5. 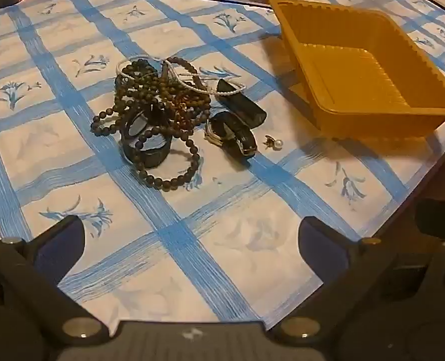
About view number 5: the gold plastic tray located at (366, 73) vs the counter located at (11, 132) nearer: counter
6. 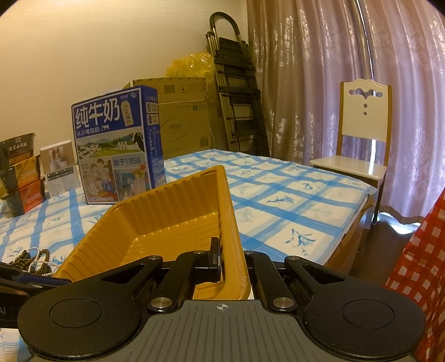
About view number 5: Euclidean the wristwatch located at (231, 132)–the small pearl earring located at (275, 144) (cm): 4.9
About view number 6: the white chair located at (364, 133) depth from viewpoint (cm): 106.5
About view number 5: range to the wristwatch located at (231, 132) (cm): 38.5
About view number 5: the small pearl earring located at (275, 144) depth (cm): 39.3
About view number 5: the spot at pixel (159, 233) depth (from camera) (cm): 31.3
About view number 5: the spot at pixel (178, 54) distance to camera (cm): 49.1
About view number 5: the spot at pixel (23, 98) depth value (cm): 40.1
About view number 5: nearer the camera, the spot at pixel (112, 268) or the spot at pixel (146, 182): spot at pixel (112, 268)
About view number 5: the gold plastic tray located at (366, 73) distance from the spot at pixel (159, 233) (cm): 39.4
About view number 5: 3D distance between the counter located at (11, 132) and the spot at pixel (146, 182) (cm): 16.9
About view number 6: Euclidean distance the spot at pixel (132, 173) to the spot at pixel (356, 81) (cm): 140.3
